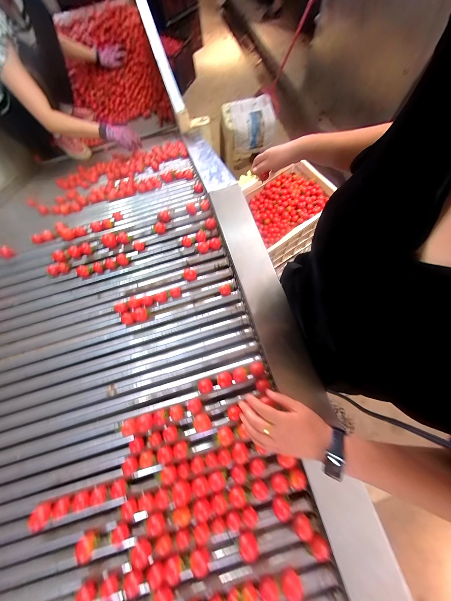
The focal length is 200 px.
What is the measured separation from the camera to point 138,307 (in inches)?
17.89

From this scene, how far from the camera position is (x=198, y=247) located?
0.49 m

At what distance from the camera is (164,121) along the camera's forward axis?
110.9 cm

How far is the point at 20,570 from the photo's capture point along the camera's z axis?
0.34 m

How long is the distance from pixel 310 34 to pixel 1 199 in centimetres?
212.4

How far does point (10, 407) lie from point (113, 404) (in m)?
0.23

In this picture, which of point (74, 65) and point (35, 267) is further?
point (74, 65)

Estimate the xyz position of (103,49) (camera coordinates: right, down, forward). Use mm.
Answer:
(-646, -1334, 1053)

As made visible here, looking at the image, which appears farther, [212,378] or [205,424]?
[212,378]

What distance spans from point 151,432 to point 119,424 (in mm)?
71

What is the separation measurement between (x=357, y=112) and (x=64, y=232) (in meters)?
1.84

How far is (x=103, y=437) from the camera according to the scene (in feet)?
1.32

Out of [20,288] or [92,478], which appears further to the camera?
[20,288]

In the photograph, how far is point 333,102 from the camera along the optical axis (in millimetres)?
1421

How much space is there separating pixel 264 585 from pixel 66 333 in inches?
23.46

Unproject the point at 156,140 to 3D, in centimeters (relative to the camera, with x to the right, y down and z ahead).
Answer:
(-39.1, -91.0, 112.5)

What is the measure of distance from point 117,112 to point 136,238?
1072 millimetres

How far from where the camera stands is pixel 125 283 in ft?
1.64

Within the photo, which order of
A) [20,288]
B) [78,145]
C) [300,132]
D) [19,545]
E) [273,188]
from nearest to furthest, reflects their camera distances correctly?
[19,545] < [20,288] < [273,188] < [78,145] < [300,132]

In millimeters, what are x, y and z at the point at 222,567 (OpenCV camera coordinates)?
(-5, 447, 331)

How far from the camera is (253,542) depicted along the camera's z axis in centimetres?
33.1

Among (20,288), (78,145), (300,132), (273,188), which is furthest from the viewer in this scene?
(300,132)

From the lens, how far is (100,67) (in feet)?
3.53
